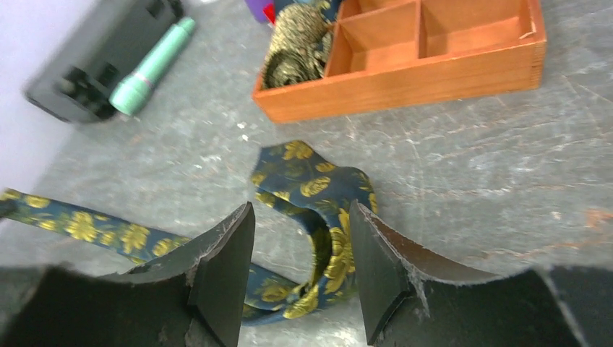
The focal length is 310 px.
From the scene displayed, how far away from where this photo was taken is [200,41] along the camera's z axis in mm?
595

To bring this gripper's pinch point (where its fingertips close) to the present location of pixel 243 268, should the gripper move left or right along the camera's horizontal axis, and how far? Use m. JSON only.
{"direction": "left", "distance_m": 0.022}

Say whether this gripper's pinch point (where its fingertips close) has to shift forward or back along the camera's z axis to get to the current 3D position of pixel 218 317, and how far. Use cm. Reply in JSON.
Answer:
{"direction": "back", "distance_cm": 6.0}

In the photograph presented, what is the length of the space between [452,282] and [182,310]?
52mm

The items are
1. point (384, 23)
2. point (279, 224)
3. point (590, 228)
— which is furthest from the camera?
point (384, 23)

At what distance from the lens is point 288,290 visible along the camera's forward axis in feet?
0.812

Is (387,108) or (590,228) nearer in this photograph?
(590,228)

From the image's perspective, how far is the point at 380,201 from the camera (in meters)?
0.265

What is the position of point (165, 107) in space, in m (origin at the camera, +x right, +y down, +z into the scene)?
(-0.237, -0.114, 0.528)

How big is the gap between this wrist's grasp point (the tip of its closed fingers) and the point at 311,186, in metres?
0.093

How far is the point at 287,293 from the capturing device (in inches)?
9.32

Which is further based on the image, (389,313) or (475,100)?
(475,100)

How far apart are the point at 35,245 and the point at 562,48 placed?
732 mm

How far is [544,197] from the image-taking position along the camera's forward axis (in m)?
0.211

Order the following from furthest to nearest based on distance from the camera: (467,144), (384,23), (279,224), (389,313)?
(384,23)
(279,224)
(467,144)
(389,313)

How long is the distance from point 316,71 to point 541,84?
0.193m

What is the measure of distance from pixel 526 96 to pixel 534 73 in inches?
0.78

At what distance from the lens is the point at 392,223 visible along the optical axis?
0.251 meters

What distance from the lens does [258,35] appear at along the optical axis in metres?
0.504

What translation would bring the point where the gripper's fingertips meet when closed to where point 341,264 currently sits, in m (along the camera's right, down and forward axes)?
(0.024, 0.038, 0.041)

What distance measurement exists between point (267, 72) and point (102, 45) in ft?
1.424

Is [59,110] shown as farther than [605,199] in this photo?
Yes

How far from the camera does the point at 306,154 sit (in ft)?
1.031

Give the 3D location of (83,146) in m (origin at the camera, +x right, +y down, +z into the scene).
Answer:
(-0.434, -0.055, 0.607)

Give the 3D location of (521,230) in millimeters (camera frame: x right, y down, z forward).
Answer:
(145, 38, 208)

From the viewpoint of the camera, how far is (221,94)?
1.530 feet

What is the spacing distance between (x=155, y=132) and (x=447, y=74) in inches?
17.12
